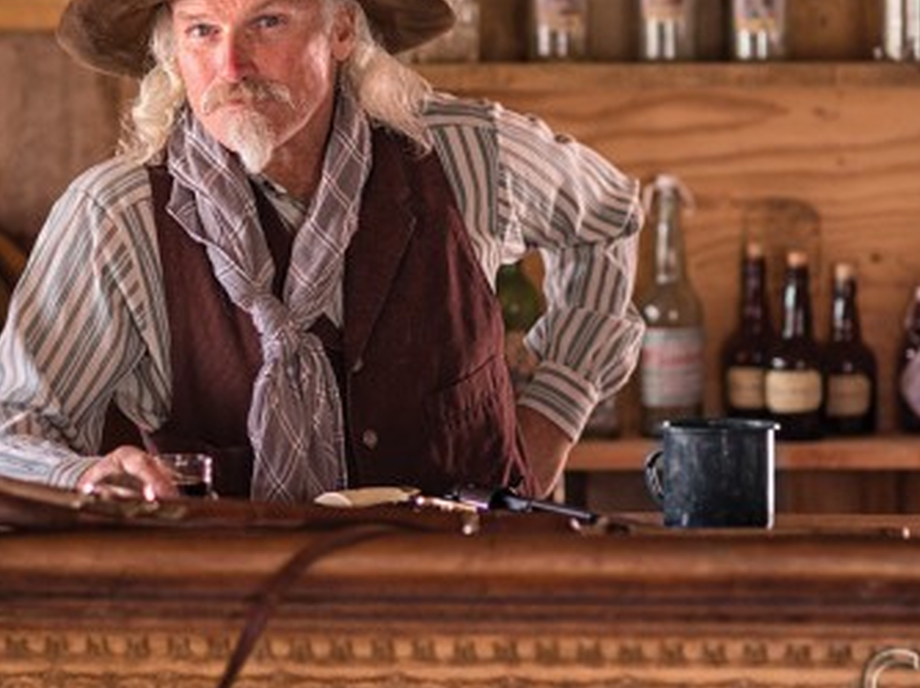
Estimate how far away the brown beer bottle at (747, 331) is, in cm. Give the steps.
Edges: (758, 243), (739, 417)
Physical size ≈ 30.2 cm
Size in the image = √((758 - 739)² + (417 - 243)²) = 175 px
Focal length ≈ 2300 px
Distance from the camera = focal length × physical size / size in the image = 2300 × 30.2 / 175 = 396.9 cm
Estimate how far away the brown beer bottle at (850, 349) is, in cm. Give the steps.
Edges: (850, 264), (850, 435)
Physical size ≈ 29.2 cm
Size in the image = 435 - 264 = 171 px
Distance from the camera = focal length × physical size / size in the image = 2300 × 29.2 / 171 = 392.7 cm
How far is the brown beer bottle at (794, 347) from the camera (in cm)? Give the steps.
Edges: (793, 251), (793, 441)
Physical size ≈ 32.1 cm
Size in the image = 441 - 251 = 190 px
Distance from the camera = focal length × physical size / size in the image = 2300 × 32.1 / 190 = 388.6 cm
